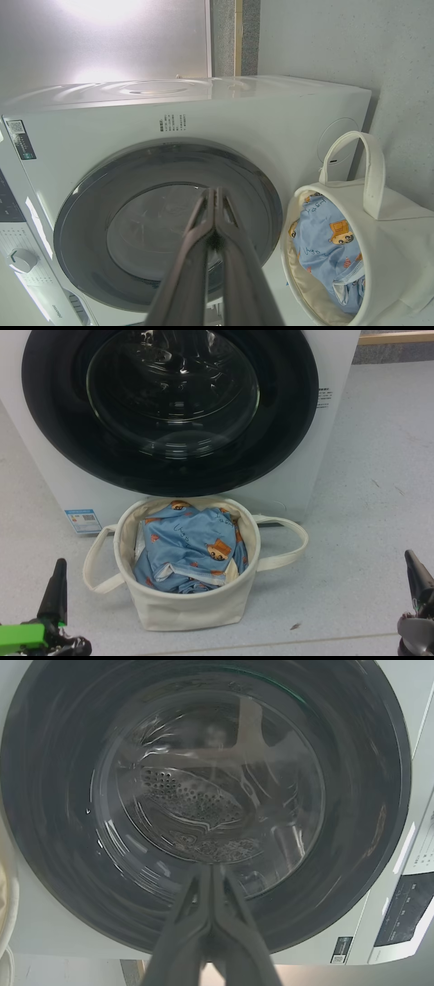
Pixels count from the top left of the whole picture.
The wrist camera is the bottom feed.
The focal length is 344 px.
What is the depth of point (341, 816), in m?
0.460
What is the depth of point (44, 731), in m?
0.379
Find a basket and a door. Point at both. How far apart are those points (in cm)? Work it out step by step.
Basket: pixel (12, 898), depth ≈ 47.6 cm
Door: pixel (206, 774), depth ≈ 47.0 cm
Offset across the image ≈ 32.1 cm
Depth offset = 47.6 − 47.0 = 0.6 cm
Total distance = √(offset across the image² + depth offset²) = √(32.1² + 0.6²) = 32.1 cm
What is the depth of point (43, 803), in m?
0.425
